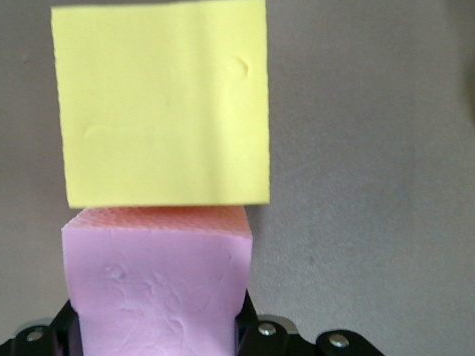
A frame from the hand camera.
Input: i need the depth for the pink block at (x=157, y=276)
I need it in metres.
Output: approximately 0.121 m
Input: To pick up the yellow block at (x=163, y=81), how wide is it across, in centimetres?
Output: approximately 5.9 cm
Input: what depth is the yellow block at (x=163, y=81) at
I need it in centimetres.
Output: approximately 11.0 cm
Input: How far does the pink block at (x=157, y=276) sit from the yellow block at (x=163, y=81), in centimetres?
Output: approximately 6.0 cm
